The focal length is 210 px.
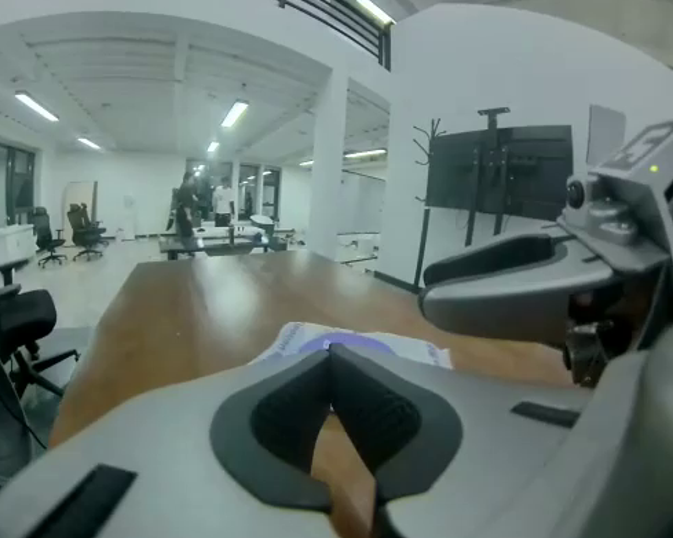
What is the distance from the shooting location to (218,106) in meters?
2.513

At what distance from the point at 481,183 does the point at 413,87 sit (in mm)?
1571

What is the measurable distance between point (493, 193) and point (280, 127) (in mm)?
3632

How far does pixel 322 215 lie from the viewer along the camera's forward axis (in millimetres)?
2023

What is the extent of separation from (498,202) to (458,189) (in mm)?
394

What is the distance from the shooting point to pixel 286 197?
18.893 ft

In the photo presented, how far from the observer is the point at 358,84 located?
1.773 meters

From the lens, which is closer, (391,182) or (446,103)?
(446,103)

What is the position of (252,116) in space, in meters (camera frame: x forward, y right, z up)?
(3.008, -1.518, 2.763)

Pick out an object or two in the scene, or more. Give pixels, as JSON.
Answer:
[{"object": "pack", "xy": [357, 340]}]

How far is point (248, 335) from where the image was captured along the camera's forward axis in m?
0.280

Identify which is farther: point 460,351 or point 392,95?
point 392,95

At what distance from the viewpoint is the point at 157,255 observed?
3.332 metres

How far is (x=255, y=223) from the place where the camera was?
5803 mm

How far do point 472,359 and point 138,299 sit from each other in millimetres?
569

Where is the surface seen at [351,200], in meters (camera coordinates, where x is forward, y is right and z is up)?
(2.805, 0.219, 0.966)

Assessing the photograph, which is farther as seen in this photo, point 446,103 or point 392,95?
point 392,95

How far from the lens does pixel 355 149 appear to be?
14.976 feet
